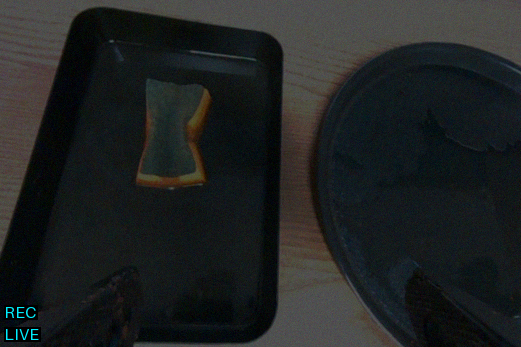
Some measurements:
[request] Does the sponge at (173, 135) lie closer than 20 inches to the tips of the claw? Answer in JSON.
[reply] {"result": true}
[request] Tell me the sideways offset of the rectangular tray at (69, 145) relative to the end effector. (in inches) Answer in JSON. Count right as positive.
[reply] {"right_in": -7.0}
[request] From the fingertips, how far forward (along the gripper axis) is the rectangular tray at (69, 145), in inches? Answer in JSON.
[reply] {"result_in": 7.2}
